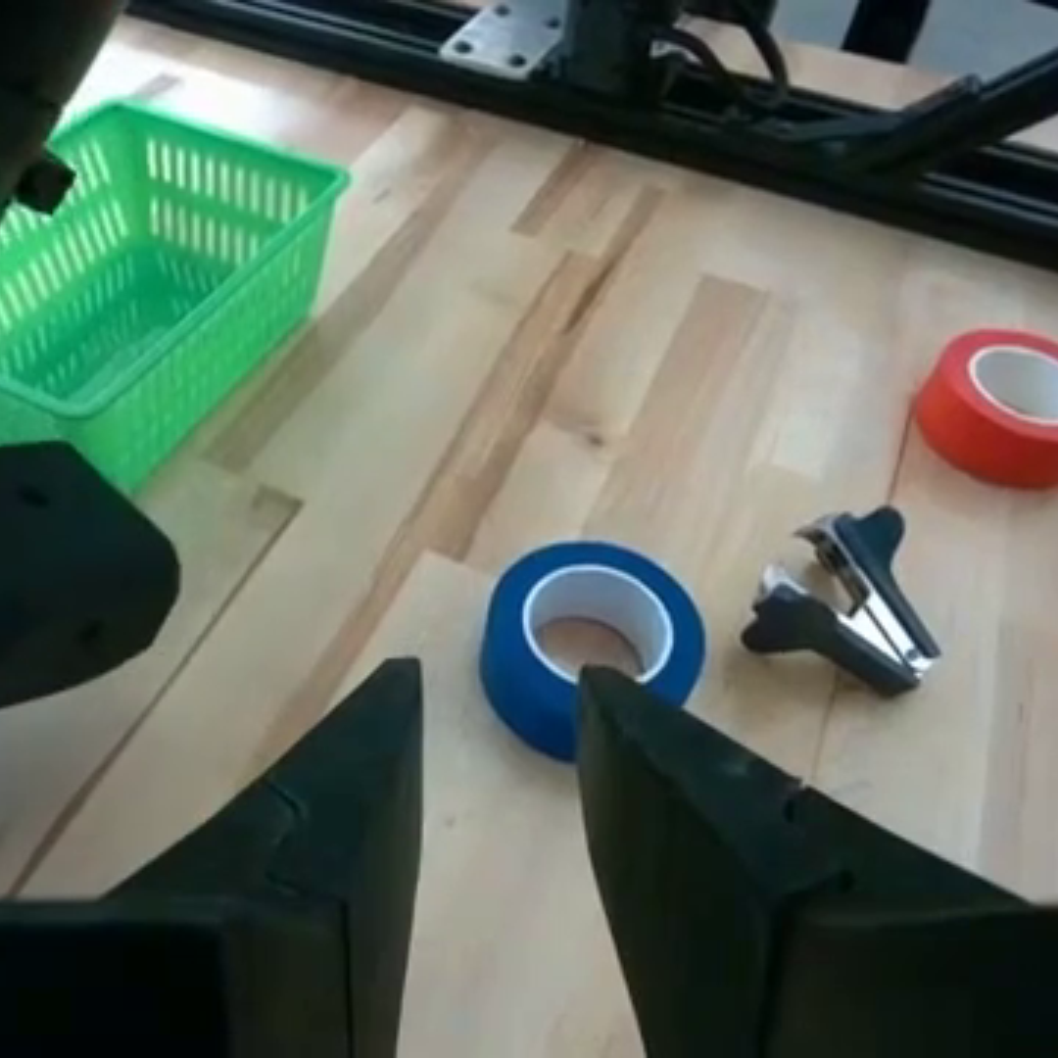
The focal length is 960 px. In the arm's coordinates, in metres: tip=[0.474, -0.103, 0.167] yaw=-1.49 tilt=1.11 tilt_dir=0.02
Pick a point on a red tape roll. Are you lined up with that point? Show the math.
Red tape roll: pixel (1015, 404)
Spot straight below the gripper: below the image
Gap right in the image ≈ 0.229 m
Gap up in the image ≈ 0.218 m
Image right, in the arm's axes = (cos(yaw), sin(yaw)) = (cos(-1.49), sin(-1.49)) = (0.081, -0.997)
Image up, in the arm's axes = (-sin(yaw), cos(yaw)) = (0.997, 0.081)
Move = gap right · image right + gap up · image up = 0.229 · (0.081, -0.997) + 0.218 · (0.997, 0.081) = (0.236, -0.211) m
Target = tip + move = (0.474, -0.103) + (0.236, -0.211) = (0.710, -0.314) m
Length of the move = √(0.236² + (-0.211)²) = 0.317 m
Lined up (within 0.02 m)? 0.317 ≥ 0.02, so no
